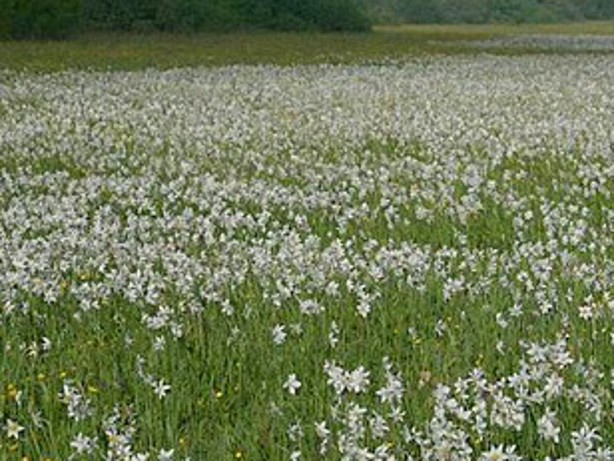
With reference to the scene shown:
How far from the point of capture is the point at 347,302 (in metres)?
6.77

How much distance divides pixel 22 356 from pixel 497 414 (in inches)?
106

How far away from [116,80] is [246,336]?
836 inches

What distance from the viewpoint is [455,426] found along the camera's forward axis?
4.51 metres

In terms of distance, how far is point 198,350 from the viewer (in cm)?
606

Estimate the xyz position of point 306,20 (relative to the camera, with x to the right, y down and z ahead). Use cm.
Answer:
(-7, -1434, 7570)

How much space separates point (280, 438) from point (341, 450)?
1.76 feet

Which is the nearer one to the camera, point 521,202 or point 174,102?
point 521,202

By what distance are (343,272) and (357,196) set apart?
3.77 metres

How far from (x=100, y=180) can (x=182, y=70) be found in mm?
20197

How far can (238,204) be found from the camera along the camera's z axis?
412 inches

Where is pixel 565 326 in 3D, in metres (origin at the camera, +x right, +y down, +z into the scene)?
(1.38, 0.51, 5.92)

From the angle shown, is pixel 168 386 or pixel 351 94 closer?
pixel 168 386

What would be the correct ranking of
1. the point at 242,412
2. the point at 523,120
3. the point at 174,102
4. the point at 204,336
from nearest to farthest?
the point at 242,412, the point at 204,336, the point at 523,120, the point at 174,102

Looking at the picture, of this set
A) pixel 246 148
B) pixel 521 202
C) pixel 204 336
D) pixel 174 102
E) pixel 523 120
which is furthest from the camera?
pixel 174 102

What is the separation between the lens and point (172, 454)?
4.31 meters

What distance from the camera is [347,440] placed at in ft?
14.1

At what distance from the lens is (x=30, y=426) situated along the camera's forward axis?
16.5 ft

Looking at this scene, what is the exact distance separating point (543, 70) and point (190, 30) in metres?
36.4

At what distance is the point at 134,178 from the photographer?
1180cm

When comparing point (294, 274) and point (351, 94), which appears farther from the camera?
point (351, 94)

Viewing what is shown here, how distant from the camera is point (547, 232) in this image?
8766 mm

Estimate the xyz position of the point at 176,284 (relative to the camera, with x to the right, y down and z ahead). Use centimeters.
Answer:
(-83, 34, 708)
